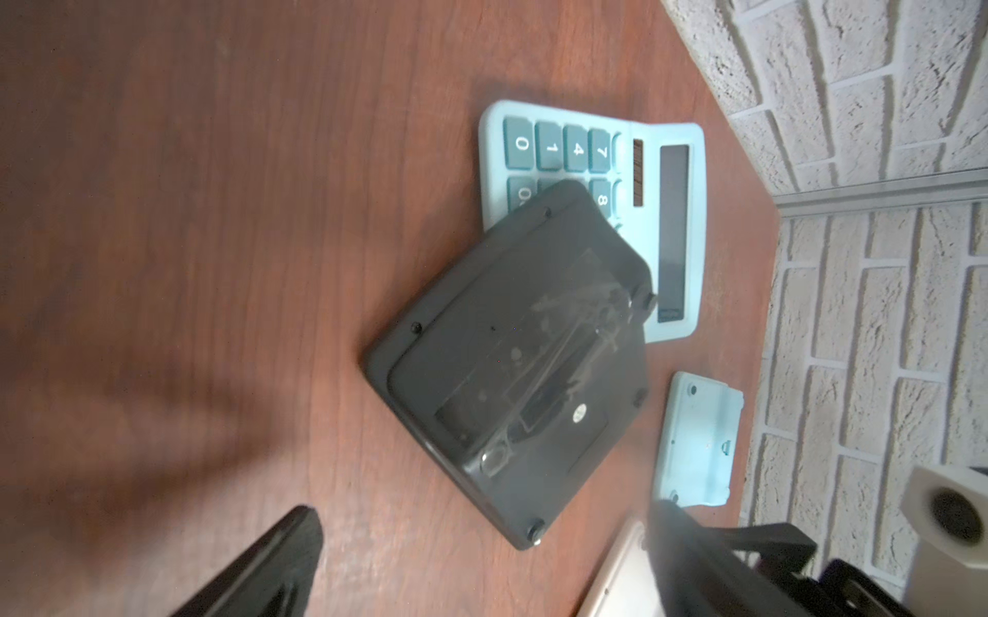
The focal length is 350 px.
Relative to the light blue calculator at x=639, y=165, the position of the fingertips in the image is lower.
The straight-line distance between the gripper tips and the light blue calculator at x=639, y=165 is 18.5 cm.
